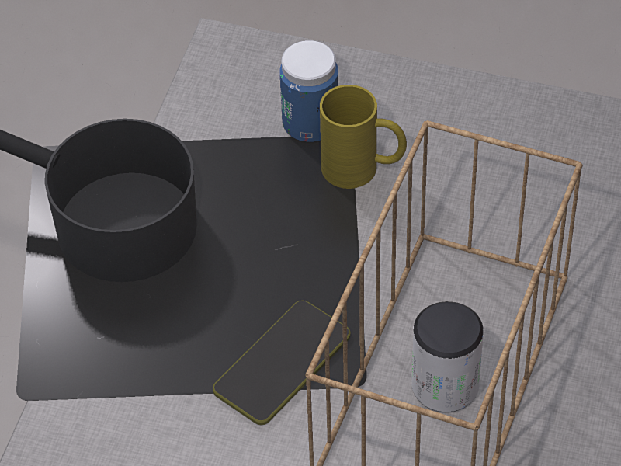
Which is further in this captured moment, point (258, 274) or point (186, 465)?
point (258, 274)

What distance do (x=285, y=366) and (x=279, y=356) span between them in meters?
0.015

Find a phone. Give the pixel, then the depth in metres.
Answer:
(278, 363), 2.165 metres

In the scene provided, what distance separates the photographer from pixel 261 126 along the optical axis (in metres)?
2.397

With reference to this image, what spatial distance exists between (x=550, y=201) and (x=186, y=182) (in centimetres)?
43.0

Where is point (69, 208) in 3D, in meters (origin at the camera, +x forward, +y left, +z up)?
(2.317, 0.285, 0.029)

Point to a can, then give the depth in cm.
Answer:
[446, 356], 204.7 cm

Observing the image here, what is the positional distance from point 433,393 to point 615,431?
0.662ft

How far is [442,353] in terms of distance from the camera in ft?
6.715

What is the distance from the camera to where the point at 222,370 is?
2.171 m

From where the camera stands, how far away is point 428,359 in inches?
81.14

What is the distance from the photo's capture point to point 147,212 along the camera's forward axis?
2311 mm

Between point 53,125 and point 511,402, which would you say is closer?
point 511,402

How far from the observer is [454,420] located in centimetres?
188.2

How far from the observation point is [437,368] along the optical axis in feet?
6.775

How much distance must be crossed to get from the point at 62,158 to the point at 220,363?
313mm

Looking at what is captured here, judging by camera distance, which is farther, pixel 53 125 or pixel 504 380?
pixel 53 125

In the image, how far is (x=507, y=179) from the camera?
2337 mm

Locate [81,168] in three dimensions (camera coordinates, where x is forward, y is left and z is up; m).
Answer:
(2.312, 0.271, 0.076)
